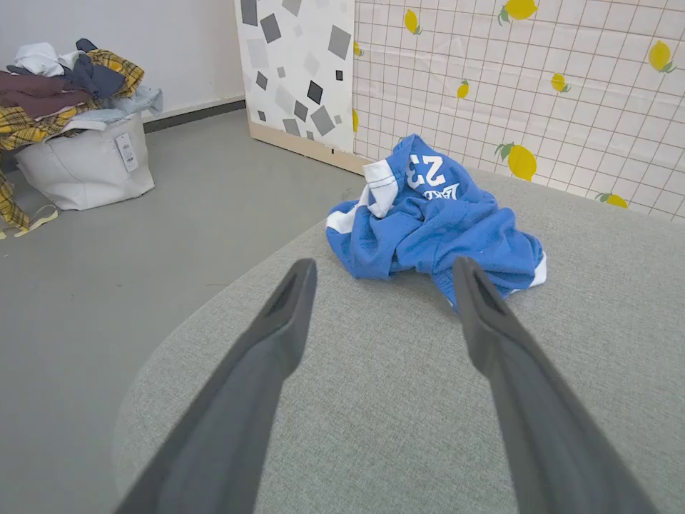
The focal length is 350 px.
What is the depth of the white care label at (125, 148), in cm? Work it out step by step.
Actual span ≈ 11.2 cm
Edges: (120, 134), (133, 170)
Span in the image = √((133 − 120)² + (170 − 134)²) = 38 px
Depth = focal length × actual span / span in the image = 350 × 11.2 / 38 = 103.2 cm
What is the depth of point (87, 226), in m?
1.005
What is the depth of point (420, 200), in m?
0.305
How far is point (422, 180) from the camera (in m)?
0.312
